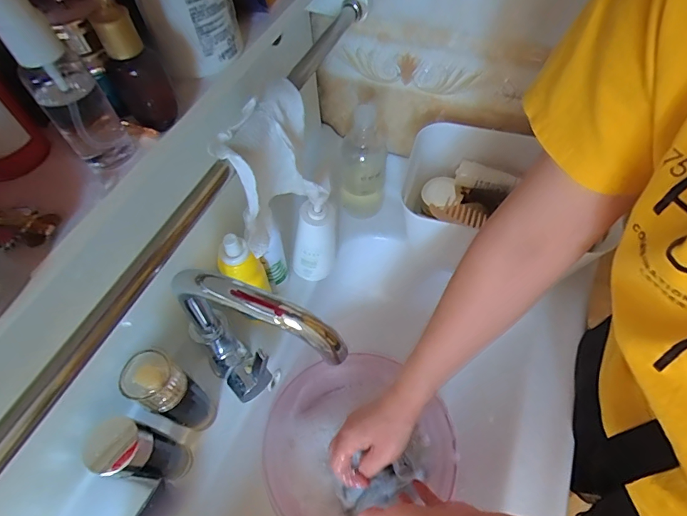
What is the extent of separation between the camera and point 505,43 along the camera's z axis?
477 millimetres

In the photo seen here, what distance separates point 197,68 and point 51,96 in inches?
3.71

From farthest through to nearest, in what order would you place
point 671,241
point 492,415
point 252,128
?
point 492,415
point 252,128
point 671,241

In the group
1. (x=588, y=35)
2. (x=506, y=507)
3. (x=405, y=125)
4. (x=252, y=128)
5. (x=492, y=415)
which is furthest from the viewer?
(x=405, y=125)

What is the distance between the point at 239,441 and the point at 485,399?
1.035 feet

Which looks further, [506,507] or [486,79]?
[486,79]

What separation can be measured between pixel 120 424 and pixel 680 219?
1.395 feet

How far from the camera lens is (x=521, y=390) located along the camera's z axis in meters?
0.520

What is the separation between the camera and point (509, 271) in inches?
14.62

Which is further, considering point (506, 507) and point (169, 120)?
point (506, 507)

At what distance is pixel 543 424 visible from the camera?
48.9cm

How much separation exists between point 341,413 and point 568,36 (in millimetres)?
511

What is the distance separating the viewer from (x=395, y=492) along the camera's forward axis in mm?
503

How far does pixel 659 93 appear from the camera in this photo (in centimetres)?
20.7

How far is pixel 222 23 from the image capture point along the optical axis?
0.267 m

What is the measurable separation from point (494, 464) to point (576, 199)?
33.8cm

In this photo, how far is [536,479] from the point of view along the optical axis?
45.2 centimetres

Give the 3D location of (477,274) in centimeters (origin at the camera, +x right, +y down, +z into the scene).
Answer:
(12.6, 1.6, 38.6)

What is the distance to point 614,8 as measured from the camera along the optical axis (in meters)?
0.219

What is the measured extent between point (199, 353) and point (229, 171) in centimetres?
26.9

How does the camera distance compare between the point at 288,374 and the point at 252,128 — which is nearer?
the point at 252,128

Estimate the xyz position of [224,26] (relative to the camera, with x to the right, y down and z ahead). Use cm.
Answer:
(-7.9, -15.3, 26.9)

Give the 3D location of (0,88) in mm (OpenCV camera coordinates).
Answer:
(-177, -88, 211)
